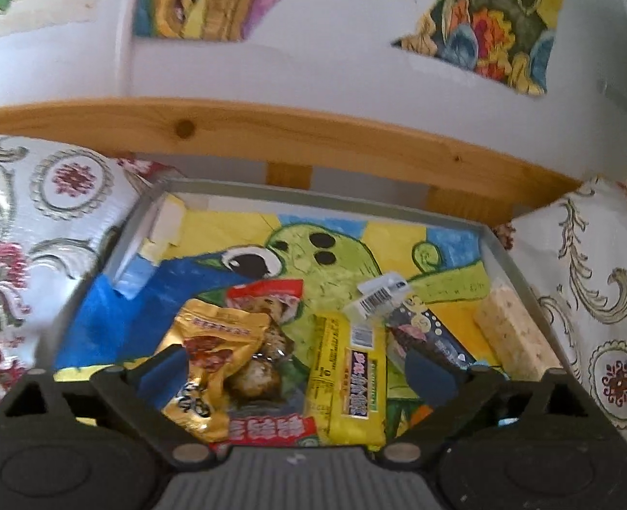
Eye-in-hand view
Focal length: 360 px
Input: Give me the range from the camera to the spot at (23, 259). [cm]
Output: 18.3 centimeters
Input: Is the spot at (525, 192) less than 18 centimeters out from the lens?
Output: Nope
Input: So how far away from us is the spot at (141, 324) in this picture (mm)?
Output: 227 millimeters
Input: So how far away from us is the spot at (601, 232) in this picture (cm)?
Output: 28.9 centimeters
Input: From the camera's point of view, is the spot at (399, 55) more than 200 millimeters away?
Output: Yep
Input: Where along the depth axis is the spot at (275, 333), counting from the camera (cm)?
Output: 22.6 centimeters
